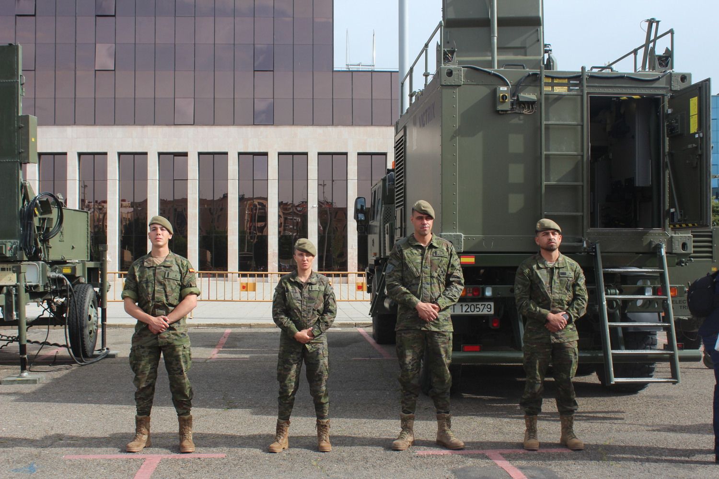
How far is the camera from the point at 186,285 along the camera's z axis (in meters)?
5.45

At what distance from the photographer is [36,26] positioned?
3459 cm

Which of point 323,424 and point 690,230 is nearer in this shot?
point 323,424

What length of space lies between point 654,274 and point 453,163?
7.49ft

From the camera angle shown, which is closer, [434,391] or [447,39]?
[434,391]

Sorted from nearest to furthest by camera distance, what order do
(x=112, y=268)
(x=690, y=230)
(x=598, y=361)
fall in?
(x=598, y=361) < (x=690, y=230) < (x=112, y=268)

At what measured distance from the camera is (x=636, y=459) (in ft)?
16.8

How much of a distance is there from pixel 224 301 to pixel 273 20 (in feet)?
68.8

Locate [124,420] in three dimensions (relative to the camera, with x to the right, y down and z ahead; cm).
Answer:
(-227, 175, 633)

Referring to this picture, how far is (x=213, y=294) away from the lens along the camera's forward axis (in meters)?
22.9

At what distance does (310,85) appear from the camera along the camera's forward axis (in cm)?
3484

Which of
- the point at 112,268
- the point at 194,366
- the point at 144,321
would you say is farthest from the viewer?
the point at 112,268

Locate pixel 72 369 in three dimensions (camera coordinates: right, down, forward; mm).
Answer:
(-4003, 1816, 9141)

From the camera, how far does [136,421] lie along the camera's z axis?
5.30 meters

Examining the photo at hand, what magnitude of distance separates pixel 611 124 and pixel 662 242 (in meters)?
1.48

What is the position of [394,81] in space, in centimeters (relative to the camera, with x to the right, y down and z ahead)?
(187, -843, 3484)

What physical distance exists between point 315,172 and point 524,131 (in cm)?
2832

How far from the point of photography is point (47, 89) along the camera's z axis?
3434 centimetres

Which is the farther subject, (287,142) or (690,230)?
(287,142)

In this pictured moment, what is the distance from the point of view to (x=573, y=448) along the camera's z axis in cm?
531

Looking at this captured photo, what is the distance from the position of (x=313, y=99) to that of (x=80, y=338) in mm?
27068

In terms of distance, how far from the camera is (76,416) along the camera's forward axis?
6.51 metres

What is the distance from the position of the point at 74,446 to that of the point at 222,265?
2906 cm
